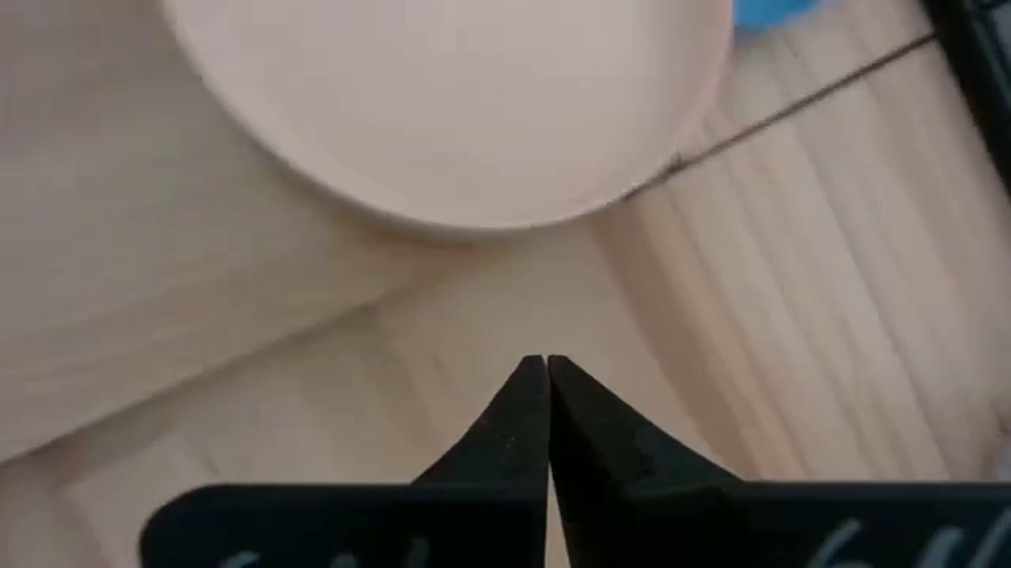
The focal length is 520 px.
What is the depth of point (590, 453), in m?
0.070
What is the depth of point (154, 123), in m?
0.171
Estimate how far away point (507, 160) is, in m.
0.175
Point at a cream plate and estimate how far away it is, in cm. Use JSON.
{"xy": [451, 95], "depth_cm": 17.6}
